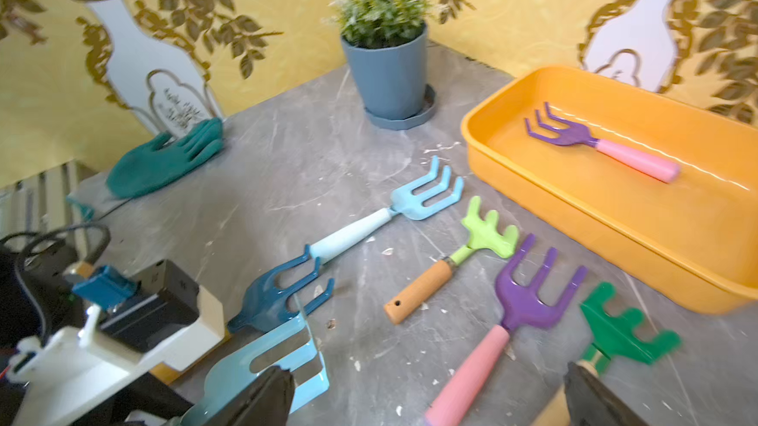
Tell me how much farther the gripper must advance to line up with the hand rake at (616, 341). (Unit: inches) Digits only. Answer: 5.3
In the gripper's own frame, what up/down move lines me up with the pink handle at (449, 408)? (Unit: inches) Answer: 6.0 down
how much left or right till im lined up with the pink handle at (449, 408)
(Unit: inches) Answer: 1.0 right
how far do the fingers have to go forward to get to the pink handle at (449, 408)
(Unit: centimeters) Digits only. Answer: 8.6
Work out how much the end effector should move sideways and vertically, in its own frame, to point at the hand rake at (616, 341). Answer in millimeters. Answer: 187 right, then 134 down
